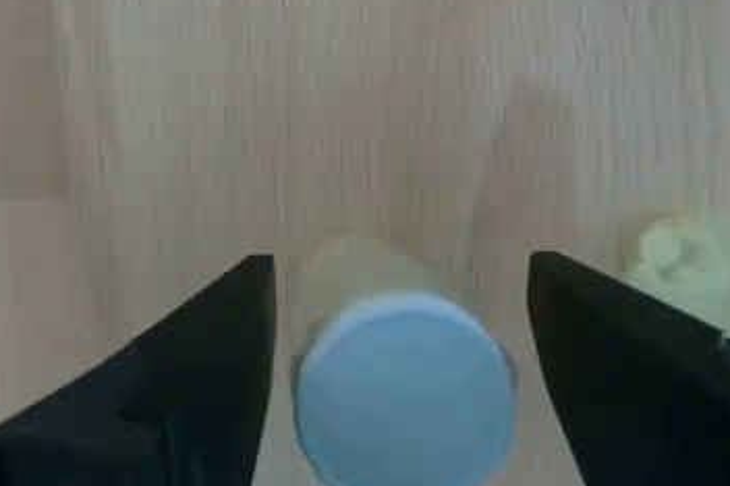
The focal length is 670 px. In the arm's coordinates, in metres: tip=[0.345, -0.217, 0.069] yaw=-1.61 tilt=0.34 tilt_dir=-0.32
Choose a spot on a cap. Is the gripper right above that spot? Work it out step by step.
Cap: pixel (407, 379)
Where the gripper would land: (397, 290)
Gap right in the picture ~ -0.004 m
Gap up in the picture ~ -0.005 m
Picture right, in the arm's axes = (cos(yaw), sin(yaw)) = (cos(-1.61), sin(-1.61)) = (-0.039, -0.999)
Picture up, in the arm's axes = (-sin(yaw), cos(yaw)) = (0.999, -0.039)
Move = gap right * picture right + gap up * picture up = -0.004 * (-0.039, -0.999) + (-0.005) * (0.999, -0.039) = (-0.005, 0.004) m
Target = tip + move = (0.345, -0.217) + (-0.005, 0.004) = (0.340, -0.213) m
Length of the move = sqrt((-0.005)**2 + 0.004**2) = 0.006 m
Lined up (within 0.02 m)? 0.006 < 0.02, so yes
